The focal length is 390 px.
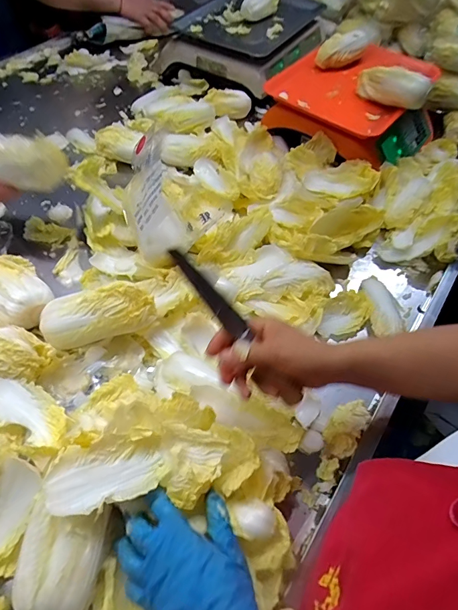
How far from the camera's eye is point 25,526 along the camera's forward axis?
0.382 metres

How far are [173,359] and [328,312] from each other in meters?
0.230

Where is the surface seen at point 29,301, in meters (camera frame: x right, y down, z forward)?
(-0.253, -0.005, 0.490)

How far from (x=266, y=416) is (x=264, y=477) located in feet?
0.215

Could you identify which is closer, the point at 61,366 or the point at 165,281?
the point at 61,366

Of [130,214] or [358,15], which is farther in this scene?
[358,15]

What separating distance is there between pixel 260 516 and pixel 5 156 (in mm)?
527

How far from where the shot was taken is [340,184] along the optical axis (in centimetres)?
63.3

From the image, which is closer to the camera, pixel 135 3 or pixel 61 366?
pixel 61 366

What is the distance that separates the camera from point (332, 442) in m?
0.453

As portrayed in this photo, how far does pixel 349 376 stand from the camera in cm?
38.5

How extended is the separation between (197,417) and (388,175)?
1.637 ft

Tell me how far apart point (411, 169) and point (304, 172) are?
0.586ft

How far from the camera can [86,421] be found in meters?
0.450

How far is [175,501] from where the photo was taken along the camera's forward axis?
0.367 metres

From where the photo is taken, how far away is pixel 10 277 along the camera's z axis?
500 millimetres

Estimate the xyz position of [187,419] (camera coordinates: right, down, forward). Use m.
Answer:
(-0.043, 0.121, 0.407)

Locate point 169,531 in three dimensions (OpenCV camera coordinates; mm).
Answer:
(-54, 203, 346)

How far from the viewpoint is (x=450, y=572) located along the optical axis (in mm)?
191

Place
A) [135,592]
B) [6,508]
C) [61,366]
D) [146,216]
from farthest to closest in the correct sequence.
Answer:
[146,216] → [61,366] → [6,508] → [135,592]

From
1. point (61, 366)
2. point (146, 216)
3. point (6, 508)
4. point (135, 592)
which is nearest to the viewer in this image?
point (135, 592)

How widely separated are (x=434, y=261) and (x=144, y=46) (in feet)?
2.789

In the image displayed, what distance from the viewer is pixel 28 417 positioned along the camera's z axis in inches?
16.73
